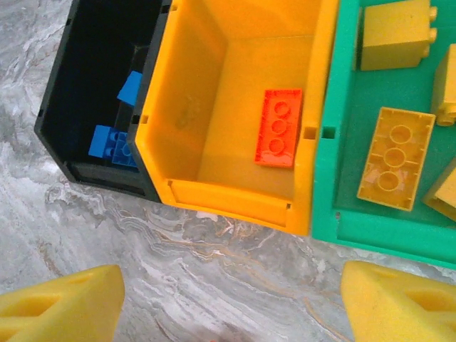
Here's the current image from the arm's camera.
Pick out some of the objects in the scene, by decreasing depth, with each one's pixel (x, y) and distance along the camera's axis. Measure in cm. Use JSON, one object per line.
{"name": "black plastic bin", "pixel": [102, 41], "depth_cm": 28.4}
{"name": "blue toy brick", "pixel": [122, 155], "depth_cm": 27.3}
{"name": "blue toy brick", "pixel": [105, 138], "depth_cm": 27.1}
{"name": "blue toy brick", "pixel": [128, 94], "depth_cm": 26.8}
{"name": "yellow plastic bin", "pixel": [196, 137], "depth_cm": 24.5}
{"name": "red toy brick", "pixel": [279, 128], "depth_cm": 22.5}
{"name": "green plastic bin", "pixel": [355, 98], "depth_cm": 21.5}
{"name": "yellow toy brick", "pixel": [397, 35], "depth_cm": 18.2}
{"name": "yellow toy brick", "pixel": [391, 177], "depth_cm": 17.7}

